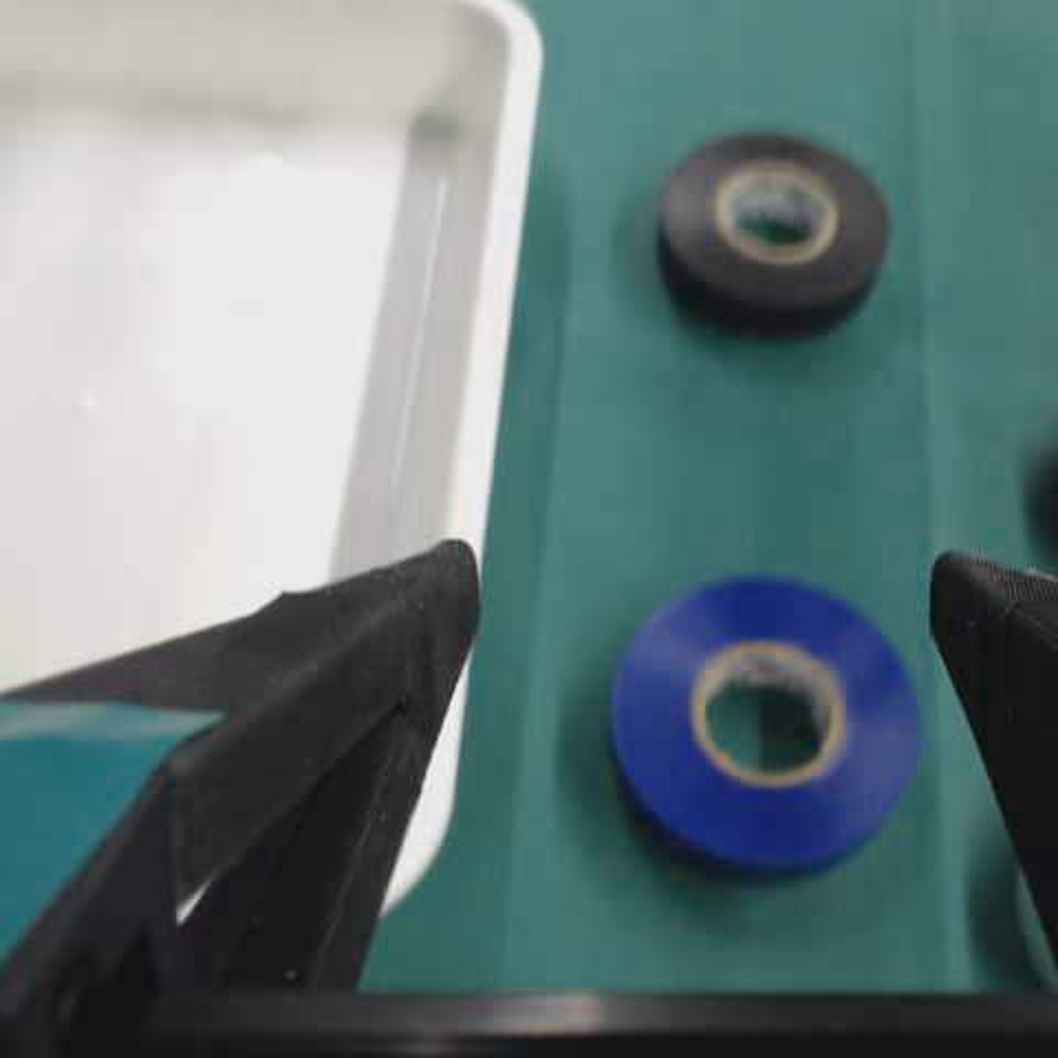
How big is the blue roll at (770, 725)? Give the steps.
Physical size ≈ 7.4 cm
Opposite edges: (613, 725), (918, 725)
Size in pixels = 918 - 613 = 305 px
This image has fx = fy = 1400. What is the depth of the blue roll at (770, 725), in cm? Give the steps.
Depth = focal length · physical size / size in pixels = 1400 · 7.4 / 305 = 34.0 cm
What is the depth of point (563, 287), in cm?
41.7
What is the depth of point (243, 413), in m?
0.374
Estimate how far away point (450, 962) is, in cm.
31.3
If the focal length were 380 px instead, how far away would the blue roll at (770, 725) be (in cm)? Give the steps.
Depth = focal length · physical size / size in pixels = 380 · 7.4 / 305 = 9.2 cm
